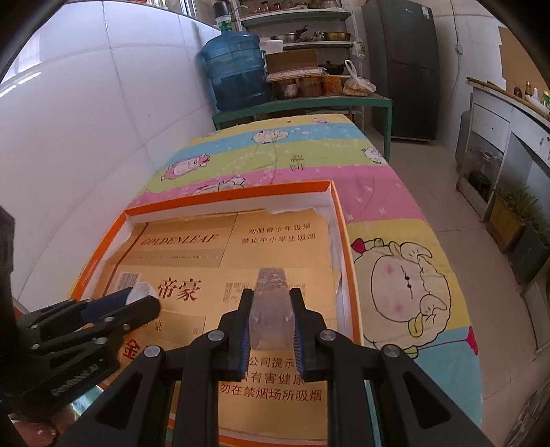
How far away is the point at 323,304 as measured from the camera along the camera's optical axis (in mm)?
152

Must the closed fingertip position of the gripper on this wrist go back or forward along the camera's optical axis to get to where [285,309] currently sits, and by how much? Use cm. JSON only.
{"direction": "back", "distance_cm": 3.0}

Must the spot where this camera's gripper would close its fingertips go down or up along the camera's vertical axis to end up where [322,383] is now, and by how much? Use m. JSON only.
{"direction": "down", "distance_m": 0.058}

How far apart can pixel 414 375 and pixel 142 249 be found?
0.29m

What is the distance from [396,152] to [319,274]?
1771 millimetres

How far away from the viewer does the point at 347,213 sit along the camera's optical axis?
0.23 metres

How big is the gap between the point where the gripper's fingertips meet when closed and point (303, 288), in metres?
0.04

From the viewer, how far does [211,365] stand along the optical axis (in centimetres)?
6.2

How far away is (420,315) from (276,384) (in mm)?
120

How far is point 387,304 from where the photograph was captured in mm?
144

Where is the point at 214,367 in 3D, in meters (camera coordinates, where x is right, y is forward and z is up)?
(-0.021, 0.064, -0.046)

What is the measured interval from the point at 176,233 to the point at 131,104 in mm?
411

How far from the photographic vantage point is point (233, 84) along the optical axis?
753 millimetres

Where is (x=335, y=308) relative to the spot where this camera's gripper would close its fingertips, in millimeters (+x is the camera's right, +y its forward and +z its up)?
(46, 19, -15)

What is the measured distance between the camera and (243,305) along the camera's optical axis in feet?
0.33

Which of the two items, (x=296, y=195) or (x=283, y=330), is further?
(x=296, y=195)

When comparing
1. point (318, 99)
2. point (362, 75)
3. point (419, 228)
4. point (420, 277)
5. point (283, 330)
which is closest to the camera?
point (283, 330)

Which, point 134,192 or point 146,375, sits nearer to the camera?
point 146,375

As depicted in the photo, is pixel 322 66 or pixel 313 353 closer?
pixel 313 353

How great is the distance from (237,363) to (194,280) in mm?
134

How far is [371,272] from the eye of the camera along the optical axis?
0.17 metres

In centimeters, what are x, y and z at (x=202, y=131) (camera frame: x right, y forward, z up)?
(-28.1, 73.5, 43.6)

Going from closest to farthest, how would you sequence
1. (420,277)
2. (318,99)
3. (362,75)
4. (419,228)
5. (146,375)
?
(146,375)
(420,277)
(419,228)
(318,99)
(362,75)

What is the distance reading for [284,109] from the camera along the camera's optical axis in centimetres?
78.6

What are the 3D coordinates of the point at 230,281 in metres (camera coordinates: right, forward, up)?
(-0.036, 0.180, -0.036)

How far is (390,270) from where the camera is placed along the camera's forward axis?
16.4 centimetres

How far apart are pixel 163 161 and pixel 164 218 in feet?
1.11
